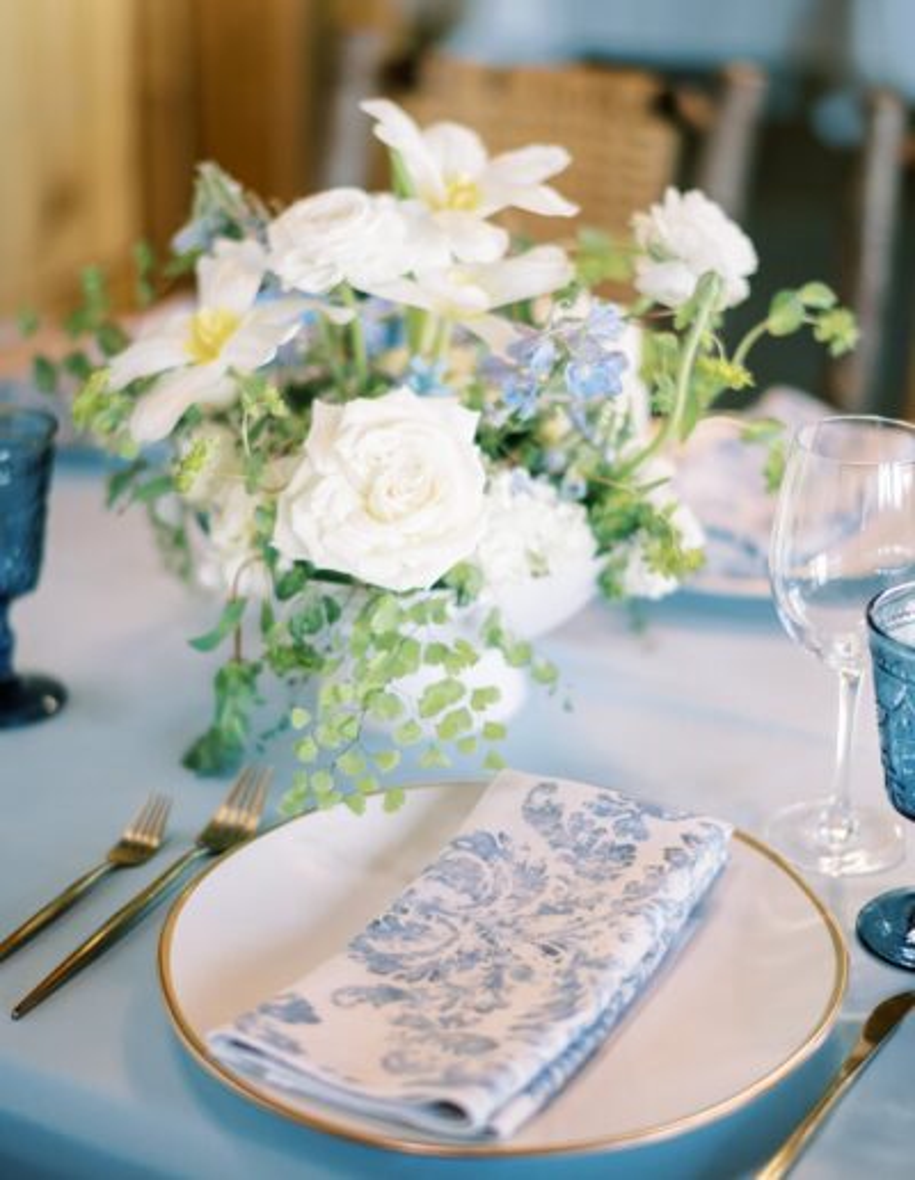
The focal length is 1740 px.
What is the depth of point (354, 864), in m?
0.832
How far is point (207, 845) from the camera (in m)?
0.962
